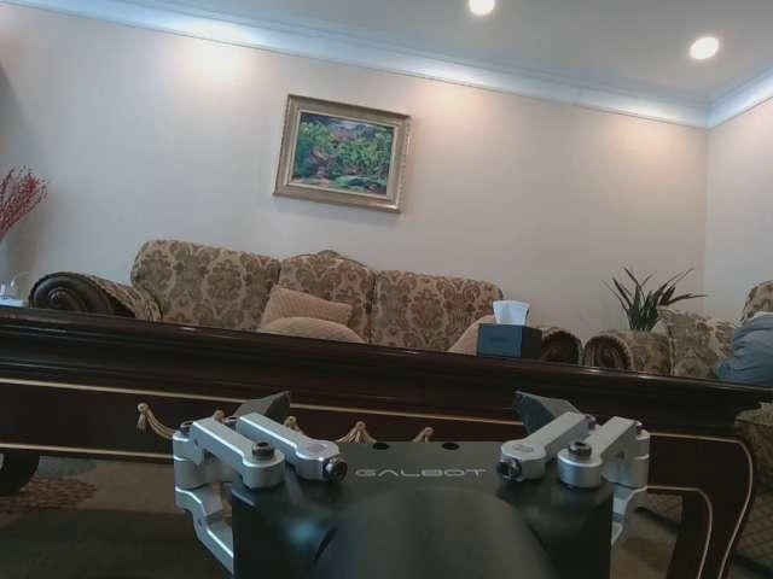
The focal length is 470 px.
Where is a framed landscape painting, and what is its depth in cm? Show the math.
Pixel: (341, 152)
Opposite edges: (281, 144), (404, 162)
Apparent size = sqrt((404 - 281)^2 + (162 - 144)^2) = 124 px
Actual size: about 78.4 cm
Depth = focal length * actual size / apparent size = 470 * 78.4 / 124 = 297.2 cm
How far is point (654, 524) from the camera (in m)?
1.573
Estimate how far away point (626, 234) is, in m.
3.221
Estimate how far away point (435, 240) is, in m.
3.027
